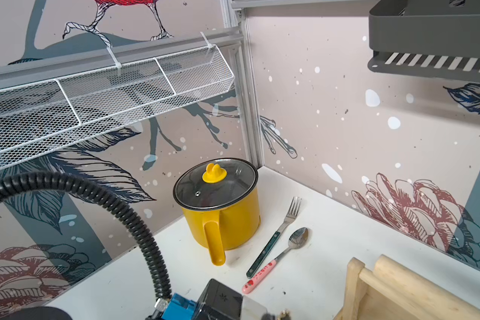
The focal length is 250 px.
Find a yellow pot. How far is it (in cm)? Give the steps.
Position in the image: (215, 190)
Edges: (188, 225), (256, 191)
Size in the image = √((256 - 188)² + (225 - 191)²) = 76 px
Physical size ≈ 14.5 cm
Distance = focal length × physical size / size in the image = 250 × 14.5 / 76 = 47.7 cm
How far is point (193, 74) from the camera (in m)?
0.543
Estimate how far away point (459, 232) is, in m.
0.484
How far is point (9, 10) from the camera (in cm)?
37.7
